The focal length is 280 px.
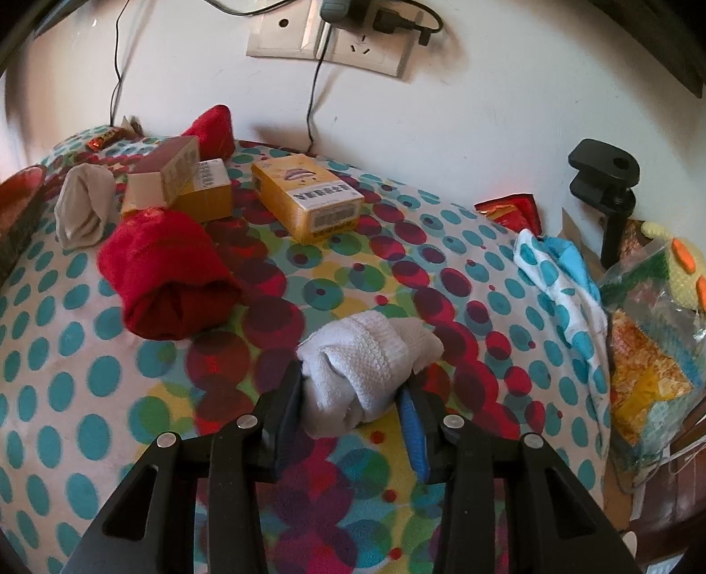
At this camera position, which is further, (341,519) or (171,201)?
(171,201)

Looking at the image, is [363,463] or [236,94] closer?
[363,463]

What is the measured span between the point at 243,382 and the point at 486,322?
0.525ft

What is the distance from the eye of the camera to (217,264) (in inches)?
4.87

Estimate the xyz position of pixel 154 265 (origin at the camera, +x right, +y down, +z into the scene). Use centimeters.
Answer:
(-8.6, -1.0, 9.8)

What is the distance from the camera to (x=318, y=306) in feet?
0.516

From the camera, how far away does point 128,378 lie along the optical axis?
0.099m

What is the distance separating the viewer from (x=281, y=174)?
0.192 meters

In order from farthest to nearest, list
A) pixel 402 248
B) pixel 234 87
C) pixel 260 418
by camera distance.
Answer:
pixel 234 87 > pixel 402 248 > pixel 260 418

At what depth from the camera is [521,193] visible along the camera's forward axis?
10.48 inches

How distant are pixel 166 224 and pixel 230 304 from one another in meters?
0.055

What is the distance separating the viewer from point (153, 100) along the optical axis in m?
0.251

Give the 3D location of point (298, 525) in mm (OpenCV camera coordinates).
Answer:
(-22, 96, 79)

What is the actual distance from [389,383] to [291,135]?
0.295 metres

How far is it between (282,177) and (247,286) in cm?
8.9

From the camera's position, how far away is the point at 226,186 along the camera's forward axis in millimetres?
172

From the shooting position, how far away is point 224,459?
57 mm

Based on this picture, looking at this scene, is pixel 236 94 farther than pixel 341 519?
Yes

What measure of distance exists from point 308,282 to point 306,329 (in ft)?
0.110

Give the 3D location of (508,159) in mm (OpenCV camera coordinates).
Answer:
(170, -141, 245)

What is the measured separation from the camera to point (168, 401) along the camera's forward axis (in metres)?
0.100

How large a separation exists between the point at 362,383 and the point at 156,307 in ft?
0.295

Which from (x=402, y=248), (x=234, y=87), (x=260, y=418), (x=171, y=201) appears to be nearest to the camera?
(x=260, y=418)
